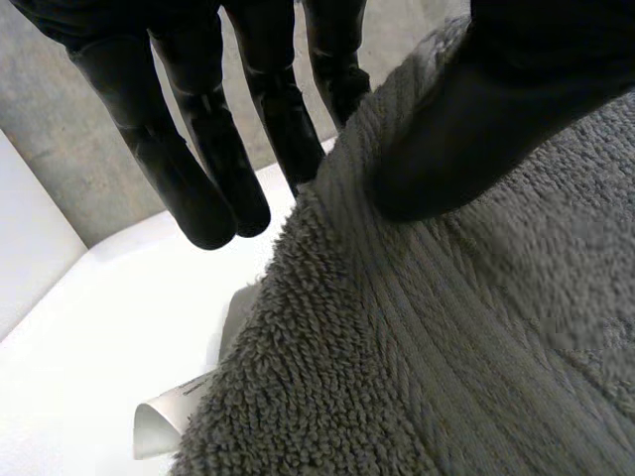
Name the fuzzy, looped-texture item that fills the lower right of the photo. A grey towel
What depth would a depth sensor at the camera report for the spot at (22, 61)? Approx. 47.8 cm
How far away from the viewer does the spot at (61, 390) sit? Approx. 24.5 cm
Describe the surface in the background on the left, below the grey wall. It is a plain, smooth white surface.
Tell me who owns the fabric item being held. I can't tell who owns it from the photo.
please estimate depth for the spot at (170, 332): Approx. 25.9 cm
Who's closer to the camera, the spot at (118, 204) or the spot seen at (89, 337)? The spot seen at (89, 337)
